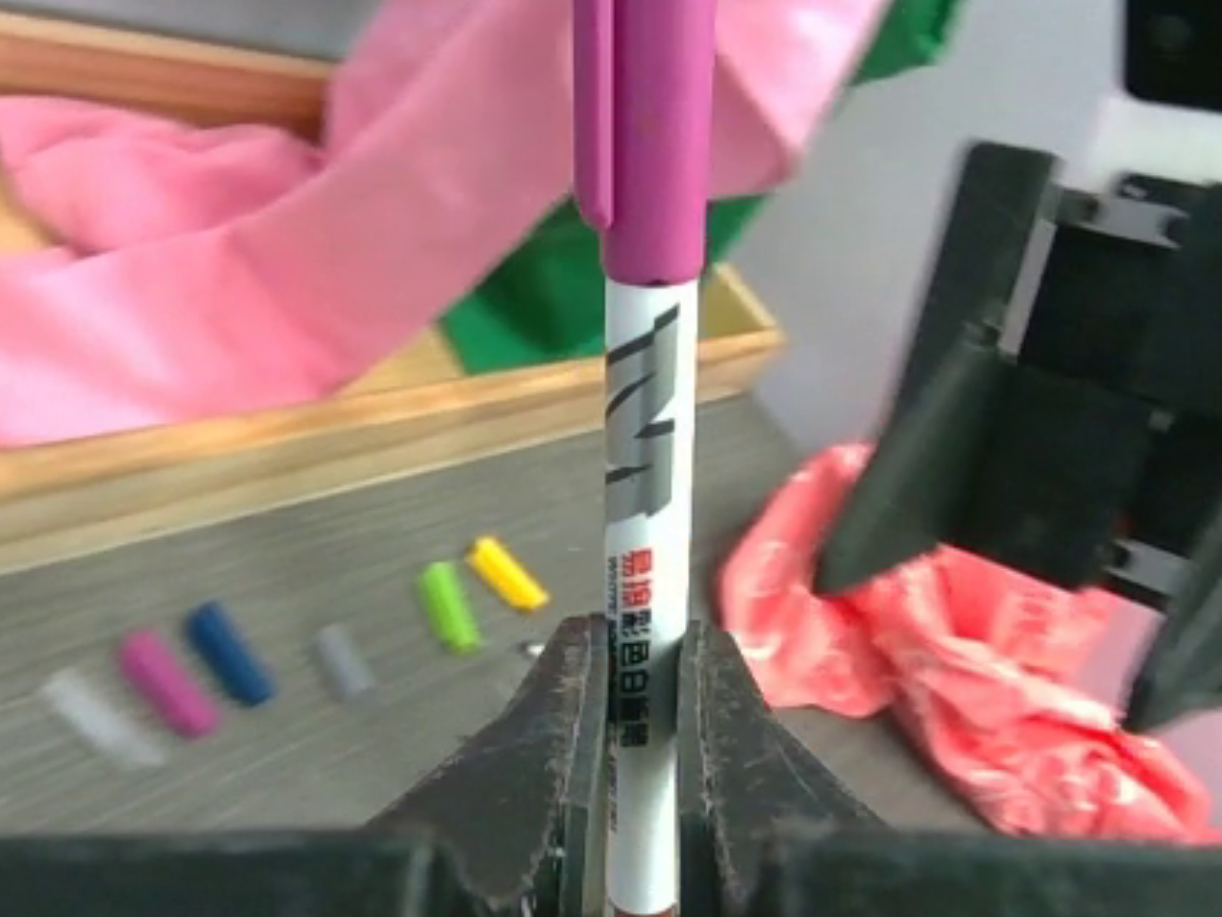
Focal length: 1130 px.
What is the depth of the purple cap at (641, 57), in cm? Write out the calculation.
True size ≈ 1.3 cm
Opposite edges: (574, 57), (713, 57)
Size in pixels = 713 − 574 = 139 px
Distance from the camera = focal length × true size ÷ size in pixels = 1130 × 1.3 ÷ 139 = 10.6 cm
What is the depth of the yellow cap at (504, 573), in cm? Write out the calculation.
True size ≈ 4.1 cm
Opposite edges: (474, 543), (537, 606)
Size in pixels = √((537 − 474)² + (606 − 543)²) = 89 px
Distance from the camera = focal length × true size ÷ size in pixels = 1130 × 4.1 ÷ 89 = 52.1 cm
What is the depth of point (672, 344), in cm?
12.0
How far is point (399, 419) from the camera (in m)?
0.477
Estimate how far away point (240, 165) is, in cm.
54.7
